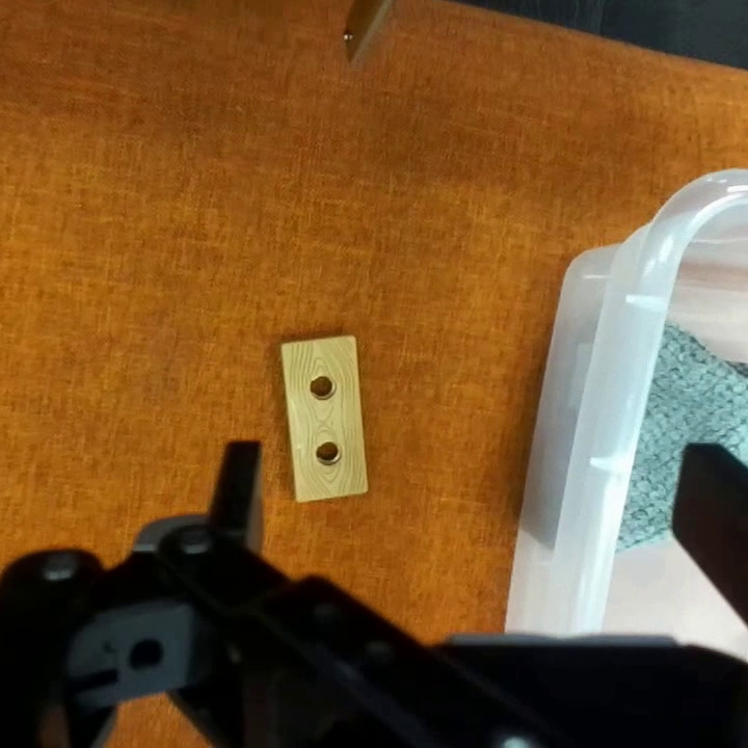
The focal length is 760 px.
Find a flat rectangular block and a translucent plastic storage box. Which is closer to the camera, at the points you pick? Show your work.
Flat rectangular block: pixel (324, 421), depth ≈ 41.6 cm
Translucent plastic storage box: pixel (616, 426), depth ≈ 29.9 cm
Comparison: 29.9 < 41.6
Closer to the camera: translucent plastic storage box
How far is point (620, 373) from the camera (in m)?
0.29
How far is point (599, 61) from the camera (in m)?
0.43
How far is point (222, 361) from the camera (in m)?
0.41
